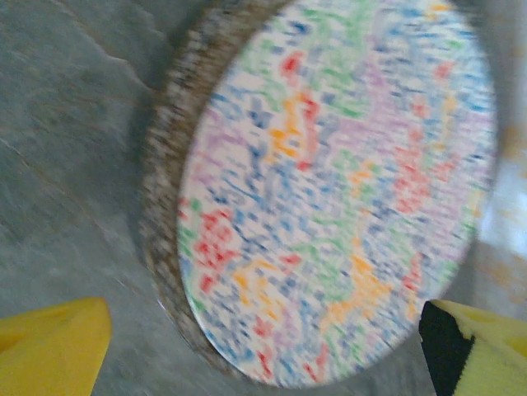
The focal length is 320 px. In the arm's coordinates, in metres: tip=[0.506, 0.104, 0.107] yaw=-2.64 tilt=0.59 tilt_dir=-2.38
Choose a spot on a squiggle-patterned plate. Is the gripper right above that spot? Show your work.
Squiggle-patterned plate: pixel (341, 158)
Spot straight below the gripper: (188, 242)
Gap right in the picture ~ 0.096 m
Gap up in the picture ~ 0.026 m
Picture right, in the arm's axes = (cos(yaw), sin(yaw)) = (cos(-2.64), sin(-2.64)) = (-0.877, -0.481)
Picture up, in the arm's axes = (-sin(yaw), cos(yaw)) = (0.481, -0.877)
Move = gap right * picture right + gap up * picture up = 0.096 * (-0.877, -0.481) + 0.026 * (0.481, -0.877) = (-0.072, -0.069) m
Target = tip + move = (0.506, 0.104) + (-0.072, -0.069) = (0.434, 0.035) m
Length of the move = sqrt((-0.072)**2 + (-0.069)**2) = 0.100 m
Lined up (within 0.02 m)? 0.100 >= 0.02, so no
